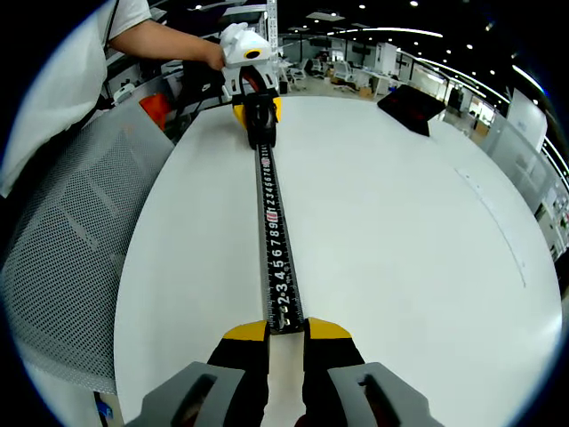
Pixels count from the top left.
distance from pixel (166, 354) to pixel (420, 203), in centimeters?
32.0 cm
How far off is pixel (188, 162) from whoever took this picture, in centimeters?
25.8 cm
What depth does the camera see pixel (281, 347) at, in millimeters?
111 mm
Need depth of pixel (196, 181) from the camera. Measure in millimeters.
226 mm
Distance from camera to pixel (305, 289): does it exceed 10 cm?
yes
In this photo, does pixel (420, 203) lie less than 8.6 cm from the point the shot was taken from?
no
